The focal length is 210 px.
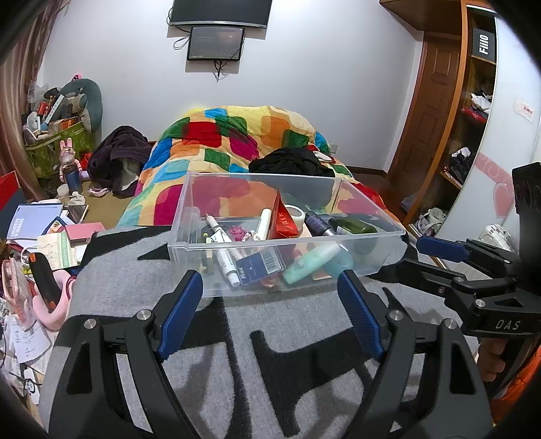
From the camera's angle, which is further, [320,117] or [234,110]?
[320,117]

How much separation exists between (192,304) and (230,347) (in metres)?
0.088

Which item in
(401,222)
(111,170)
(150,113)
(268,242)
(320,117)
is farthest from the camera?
(320,117)

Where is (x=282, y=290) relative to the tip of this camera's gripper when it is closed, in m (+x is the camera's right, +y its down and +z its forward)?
(0.012, 0.043, 0.082)

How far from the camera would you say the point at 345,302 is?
9.8 cm

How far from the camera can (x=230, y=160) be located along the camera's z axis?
737 millimetres

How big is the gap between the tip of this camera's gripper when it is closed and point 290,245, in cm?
4.8

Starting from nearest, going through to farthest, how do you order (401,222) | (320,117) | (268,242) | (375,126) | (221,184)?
(268,242), (221,184), (401,222), (320,117), (375,126)

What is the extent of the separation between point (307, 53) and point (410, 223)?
63.97 inches

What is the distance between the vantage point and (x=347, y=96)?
1637 millimetres

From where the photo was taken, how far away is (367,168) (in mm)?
2287

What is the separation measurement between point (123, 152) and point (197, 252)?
0.814 m

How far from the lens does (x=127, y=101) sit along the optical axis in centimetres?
117.2

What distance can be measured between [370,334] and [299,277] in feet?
0.465

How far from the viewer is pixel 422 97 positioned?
1487 mm

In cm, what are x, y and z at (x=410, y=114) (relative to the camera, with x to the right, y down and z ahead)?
(155.3, -114.9, 171.8)

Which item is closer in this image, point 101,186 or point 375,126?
point 101,186

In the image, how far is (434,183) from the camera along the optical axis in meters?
1.148

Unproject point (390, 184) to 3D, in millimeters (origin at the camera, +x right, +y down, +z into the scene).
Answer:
(1437, -399, 2185)

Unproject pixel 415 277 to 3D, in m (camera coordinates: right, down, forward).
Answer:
(0.097, 0.040, 0.110)

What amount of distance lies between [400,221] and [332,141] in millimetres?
1031

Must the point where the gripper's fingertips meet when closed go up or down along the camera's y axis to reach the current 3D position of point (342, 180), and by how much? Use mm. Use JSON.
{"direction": "up", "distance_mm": 99}

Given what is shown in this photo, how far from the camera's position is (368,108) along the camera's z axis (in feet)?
5.755

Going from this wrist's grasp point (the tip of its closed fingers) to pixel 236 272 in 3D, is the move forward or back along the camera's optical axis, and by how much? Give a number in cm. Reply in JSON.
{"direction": "forward", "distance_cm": 4.7}

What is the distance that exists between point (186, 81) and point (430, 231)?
2.176 m

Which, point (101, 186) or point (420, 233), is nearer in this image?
point (101, 186)

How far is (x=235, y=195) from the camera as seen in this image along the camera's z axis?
30.4cm
